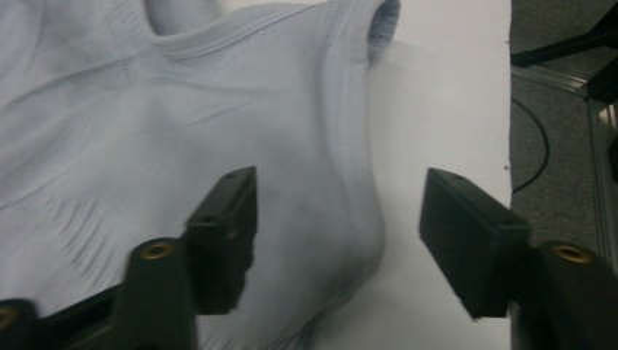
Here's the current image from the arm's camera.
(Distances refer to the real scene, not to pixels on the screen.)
spatial distance the point at (120, 53) to the point at (379, 126): 17.3 cm.
spatial distance the point at (509, 269) to the point at (582, 123): 140.1 cm.
spatial distance the point at (196, 229) to the point at (596, 225): 124.6 cm.
depth of the point at (582, 123): 110.7 cm.
more remote of the point at (596, 225) and the point at (290, 212): The point at (596, 225).
